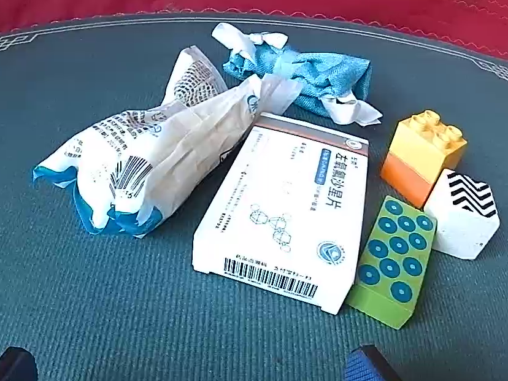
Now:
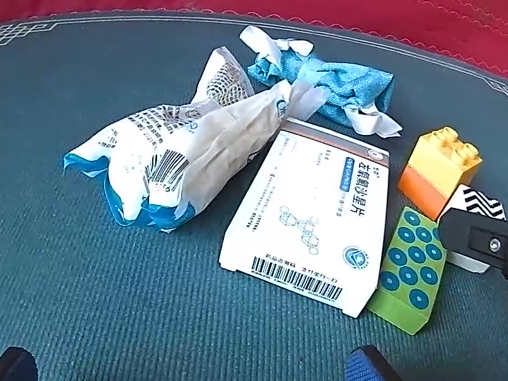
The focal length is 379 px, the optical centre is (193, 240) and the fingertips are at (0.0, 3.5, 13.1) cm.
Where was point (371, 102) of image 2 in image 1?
[348, 90]
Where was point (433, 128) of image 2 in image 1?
[413, 112]
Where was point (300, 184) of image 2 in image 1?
[272, 180]
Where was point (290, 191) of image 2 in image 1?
[262, 188]
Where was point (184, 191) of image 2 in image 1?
[148, 196]
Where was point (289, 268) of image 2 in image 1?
[261, 267]
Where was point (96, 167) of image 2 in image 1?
[65, 178]
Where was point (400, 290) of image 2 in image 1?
[380, 283]
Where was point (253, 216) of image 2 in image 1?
[222, 217]
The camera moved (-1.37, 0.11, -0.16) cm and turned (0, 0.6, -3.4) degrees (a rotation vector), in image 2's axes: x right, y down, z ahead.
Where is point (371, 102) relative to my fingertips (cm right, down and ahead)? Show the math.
Same point in image 1: (348, 90)
Lens distortion: too large to triangulate
Depth by eye ≈ 20.1 cm
Right of the camera ≈ 10.8 cm
Down from the camera ≈ -8.4 cm
From the fingertips = (right, down, depth) − fingertips = (10.8, -8.4, 20.1) − (0.0, 3.5, 13.1) = (10.8, -11.9, 7.0) cm
Between the fingers? no
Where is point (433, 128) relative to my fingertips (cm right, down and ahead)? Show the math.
Same point in image 1: (413, 112)
Lens distortion: too large to triangulate
Depth by eye ≈ 25.4 cm
Right of the camera ≈ 19.6 cm
Down from the camera ≈ -9.1 cm
From the fingertips = (right, down, depth) − fingertips = (19.6, -9.1, 25.4) − (0.0, 3.5, 13.1) = (19.6, -12.6, 12.3) cm
Between the fingers? no
